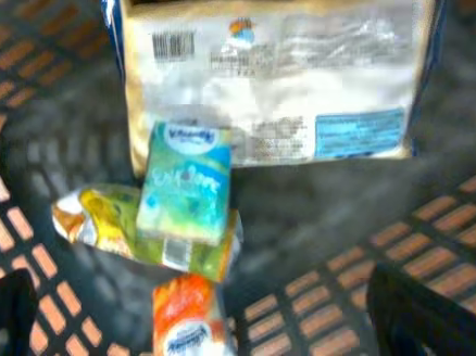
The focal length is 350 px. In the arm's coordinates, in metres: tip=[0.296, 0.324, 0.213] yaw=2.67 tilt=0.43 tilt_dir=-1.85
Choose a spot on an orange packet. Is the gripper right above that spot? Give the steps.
Orange packet: pixel (189, 328)
Spot straight below the gripper: (220, 208)
Gap right in the image ≈ -0.021 m
Gap up in the image ≈ -0.085 m
Image right, in the arm's axes = (cos(yaw), sin(yaw)) = (cos(2.67), sin(2.67)) = (-0.891, 0.454)
Image up, in the arm's axes = (-sin(yaw), cos(yaw)) = (-0.454, -0.891)
Move = gap right × image right + gap up × image up = -0.021 × (-0.891, 0.454) + (-0.085) × (-0.454, -0.891) = (0.057, 0.066) m
Goal = tip + move = (0.296, 0.324) + (0.057, 0.066) = (0.353, 0.390) m
Distance to move = √(0.057² + 0.066²) = 0.087 m
Lined up (within 0.02 m)? 0.087 ≥ 0.02, so no
